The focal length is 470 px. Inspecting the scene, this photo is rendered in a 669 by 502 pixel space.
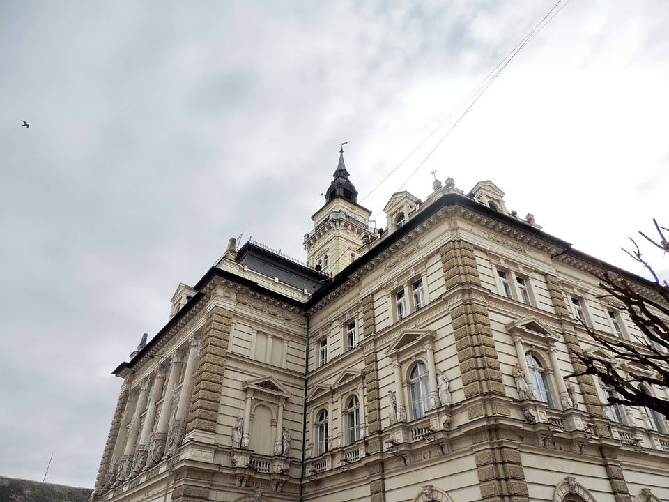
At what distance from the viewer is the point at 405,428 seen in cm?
2167

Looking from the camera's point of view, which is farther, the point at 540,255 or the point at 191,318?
the point at 191,318

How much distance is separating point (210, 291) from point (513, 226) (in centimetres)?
1927

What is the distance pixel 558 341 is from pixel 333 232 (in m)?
32.8

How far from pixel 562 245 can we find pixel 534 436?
12939 mm

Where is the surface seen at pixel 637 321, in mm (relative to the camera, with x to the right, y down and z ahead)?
(4997, 1167, 7688)

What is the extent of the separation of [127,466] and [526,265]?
30234mm

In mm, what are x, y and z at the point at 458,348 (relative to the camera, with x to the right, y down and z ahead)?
(5489, 4314, 20672)

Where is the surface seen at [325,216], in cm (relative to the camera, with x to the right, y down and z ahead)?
(-116, -426, 5747)

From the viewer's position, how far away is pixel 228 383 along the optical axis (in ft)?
92.0

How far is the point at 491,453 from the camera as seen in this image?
57.5 ft

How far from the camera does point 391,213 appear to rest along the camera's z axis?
29.3m

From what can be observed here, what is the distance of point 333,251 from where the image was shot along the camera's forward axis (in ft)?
169

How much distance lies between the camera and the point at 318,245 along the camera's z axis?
180 feet

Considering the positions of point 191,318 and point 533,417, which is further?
point 191,318

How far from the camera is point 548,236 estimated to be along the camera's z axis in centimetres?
2694

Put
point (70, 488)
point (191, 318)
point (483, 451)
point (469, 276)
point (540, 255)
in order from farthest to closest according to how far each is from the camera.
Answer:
point (70, 488) → point (191, 318) → point (540, 255) → point (469, 276) → point (483, 451)

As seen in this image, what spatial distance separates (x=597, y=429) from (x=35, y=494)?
7214 cm

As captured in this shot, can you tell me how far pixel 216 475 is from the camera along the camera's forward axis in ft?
81.3

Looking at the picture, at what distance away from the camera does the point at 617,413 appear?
2358 cm

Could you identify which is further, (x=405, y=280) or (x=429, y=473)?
(x=405, y=280)

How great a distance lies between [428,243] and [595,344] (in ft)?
34.9

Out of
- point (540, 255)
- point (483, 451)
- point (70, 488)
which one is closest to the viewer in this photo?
point (483, 451)
